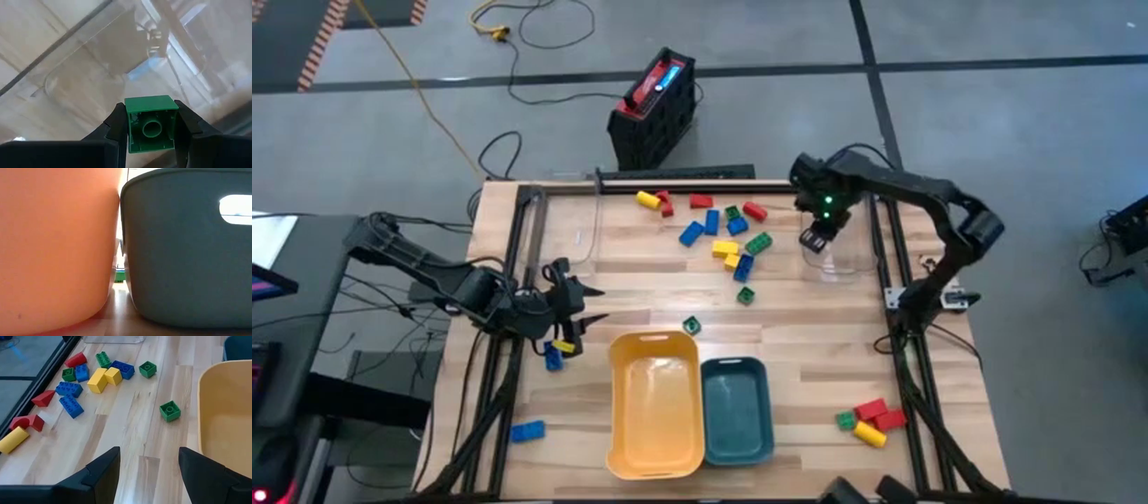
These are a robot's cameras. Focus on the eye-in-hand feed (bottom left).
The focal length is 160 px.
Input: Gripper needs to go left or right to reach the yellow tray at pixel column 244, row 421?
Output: right
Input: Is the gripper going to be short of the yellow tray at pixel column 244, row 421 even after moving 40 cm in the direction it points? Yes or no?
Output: No
